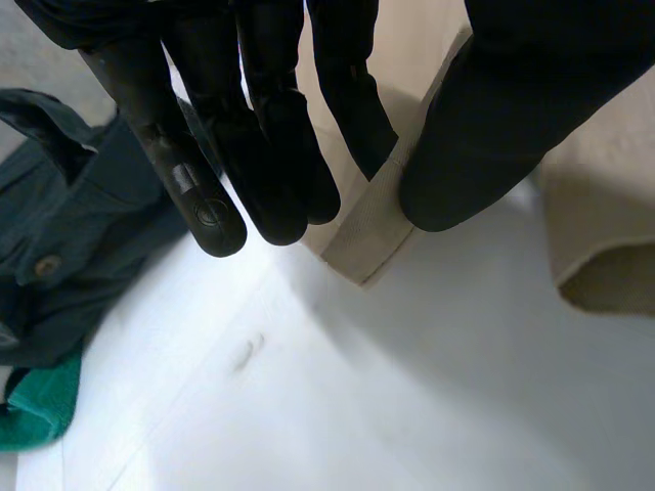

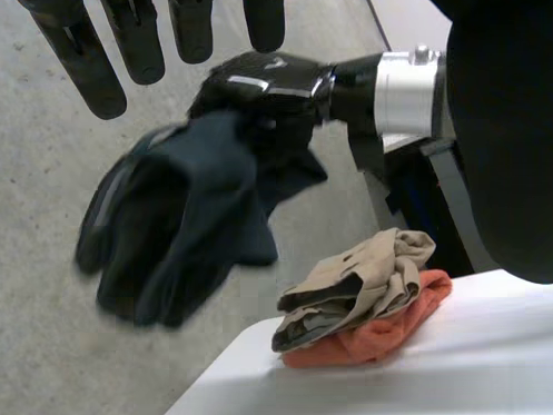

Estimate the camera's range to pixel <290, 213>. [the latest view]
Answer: 1230mm.
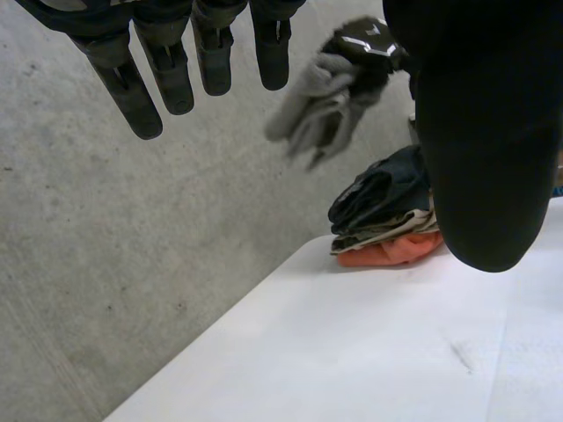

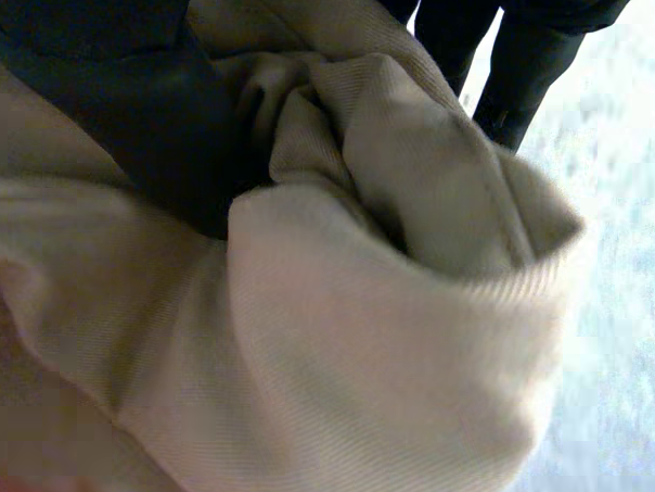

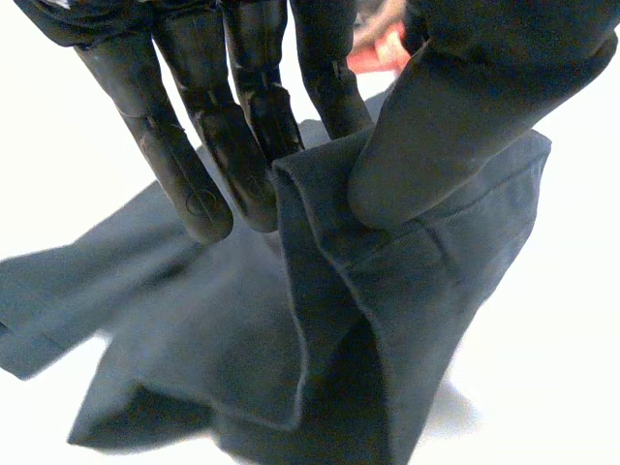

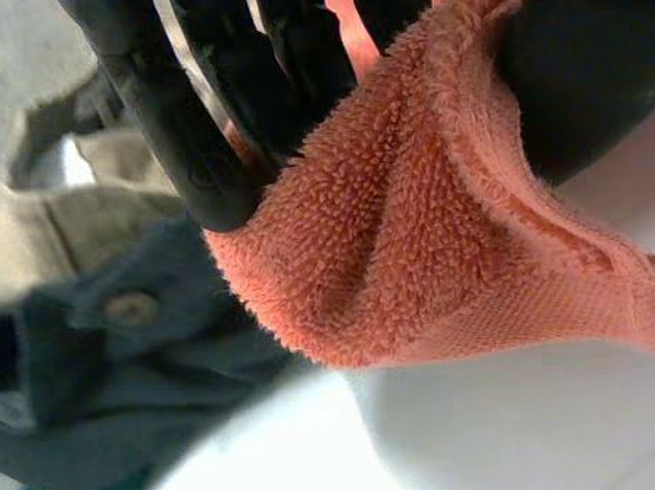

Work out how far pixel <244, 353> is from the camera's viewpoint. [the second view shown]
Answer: 809mm.
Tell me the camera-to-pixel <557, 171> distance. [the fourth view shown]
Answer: 509mm.
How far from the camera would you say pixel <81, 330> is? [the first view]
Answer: 355mm.
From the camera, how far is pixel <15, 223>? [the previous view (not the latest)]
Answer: 628mm.
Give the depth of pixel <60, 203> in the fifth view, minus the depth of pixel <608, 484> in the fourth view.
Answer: 190mm.
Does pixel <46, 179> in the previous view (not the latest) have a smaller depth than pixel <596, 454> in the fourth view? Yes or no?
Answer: No.
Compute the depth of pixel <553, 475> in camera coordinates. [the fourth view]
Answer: 467mm.
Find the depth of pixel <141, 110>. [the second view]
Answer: 896mm.
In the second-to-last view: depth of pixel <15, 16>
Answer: 580mm.
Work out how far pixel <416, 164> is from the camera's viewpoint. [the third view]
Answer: 559mm.
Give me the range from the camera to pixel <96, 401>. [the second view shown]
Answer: 648mm.
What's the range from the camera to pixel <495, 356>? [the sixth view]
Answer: 184mm.
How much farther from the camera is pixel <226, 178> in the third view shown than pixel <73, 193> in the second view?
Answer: 109mm.
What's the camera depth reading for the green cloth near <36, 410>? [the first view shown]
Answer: 310mm.
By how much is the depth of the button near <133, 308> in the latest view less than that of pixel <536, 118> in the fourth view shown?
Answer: 296mm.
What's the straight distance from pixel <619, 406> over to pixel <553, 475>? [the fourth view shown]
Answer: 108mm.
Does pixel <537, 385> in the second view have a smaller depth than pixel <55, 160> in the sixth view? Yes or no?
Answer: No.
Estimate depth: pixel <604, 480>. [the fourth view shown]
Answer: 473mm.
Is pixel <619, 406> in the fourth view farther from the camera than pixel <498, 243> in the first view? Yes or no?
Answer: Yes.
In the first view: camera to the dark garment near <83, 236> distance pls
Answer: 290mm.
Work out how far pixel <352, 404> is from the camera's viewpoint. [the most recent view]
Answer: 219mm.
